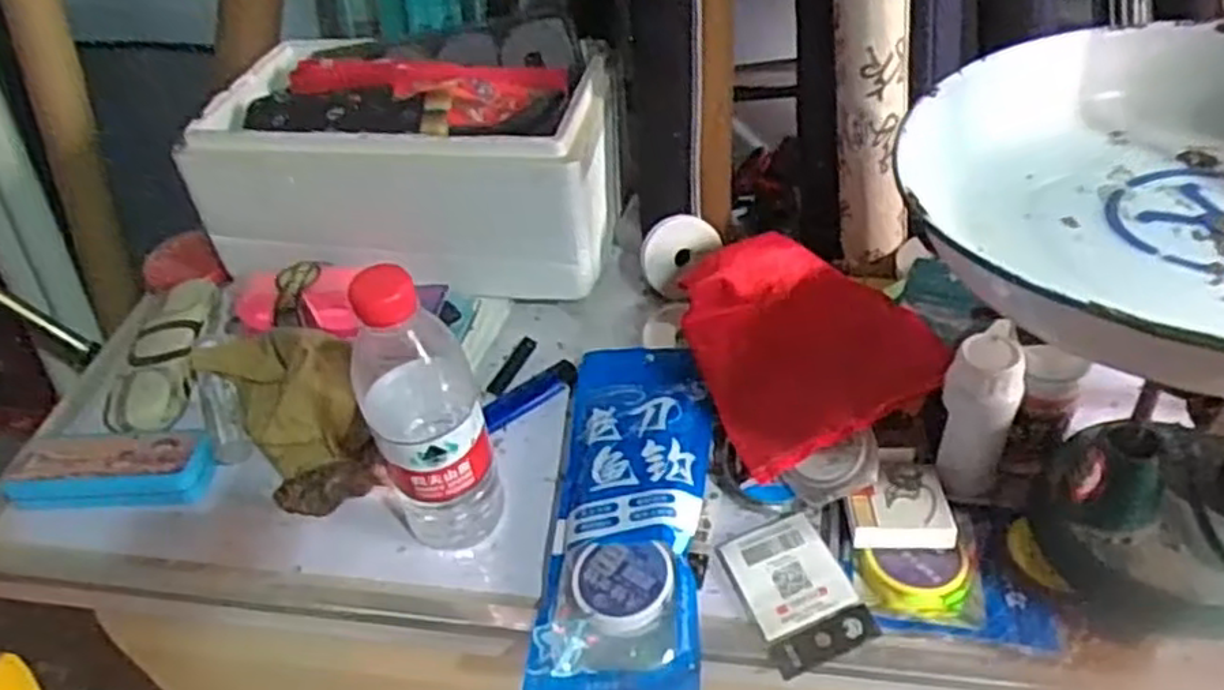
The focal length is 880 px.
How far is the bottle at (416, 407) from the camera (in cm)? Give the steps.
Endpoints: (373, 265), (470, 547)
True size ≈ 17.3 cm
Size in pixels = √((470 - 373)² + (547 - 265)²) = 298 px
Depth = focal length × true size / size in pixels = 880 × 17.3 / 298 = 51.1 cm
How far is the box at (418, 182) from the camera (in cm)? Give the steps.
Endpoints: (174, 149), (606, 182)
True size ≈ 36.2 cm
Size in pixels = √((606 - 174)² + (182 - 149)²) = 433 px
Depth = focal length × true size / size in pixels = 880 × 36.2 / 433 = 73.6 cm
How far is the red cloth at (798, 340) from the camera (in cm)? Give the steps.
Endpoints: (731, 445), (940, 338)
True size ≈ 16.3 cm
Size in pixels = √((940 - 731)² + (445 - 338)²) = 235 px
Depth = focal length × true size / size in pixels = 880 × 16.3 / 235 = 61.0 cm
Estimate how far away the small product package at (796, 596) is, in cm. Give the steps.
Endpoints: (761, 526), (834, 659)
True size ≈ 8.9 cm
Size in pixels = √((834 - 761)² + (659 - 526)²) = 152 px
Depth = focal length × true size / size in pixels = 880 × 8.9 / 152 = 51.5 cm
